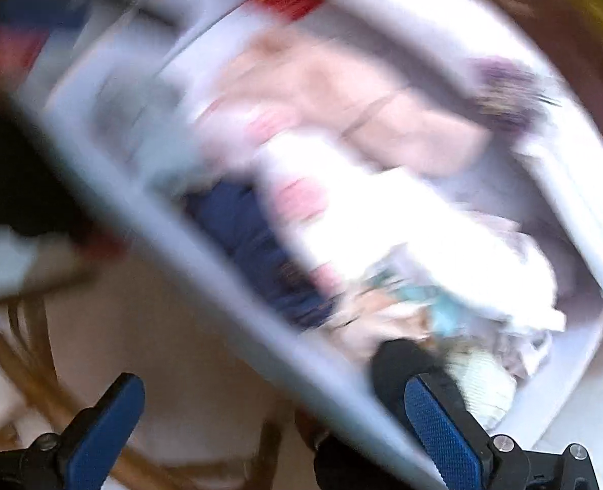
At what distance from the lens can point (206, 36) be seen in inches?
9.95

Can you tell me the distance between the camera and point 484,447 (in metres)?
0.061

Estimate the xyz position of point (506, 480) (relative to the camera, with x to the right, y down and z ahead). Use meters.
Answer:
(0.039, 0.043, 0.050)

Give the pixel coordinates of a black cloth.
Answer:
(398, 487)

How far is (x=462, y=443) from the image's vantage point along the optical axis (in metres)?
0.064

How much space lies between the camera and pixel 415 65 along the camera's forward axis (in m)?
0.260

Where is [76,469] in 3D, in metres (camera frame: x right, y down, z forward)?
(-0.043, 0.042, 0.051)

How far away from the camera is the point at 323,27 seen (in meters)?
0.260

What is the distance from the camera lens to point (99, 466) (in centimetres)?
6.0

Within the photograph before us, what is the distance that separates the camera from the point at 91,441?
0.195 feet

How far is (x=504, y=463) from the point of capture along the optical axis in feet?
0.180
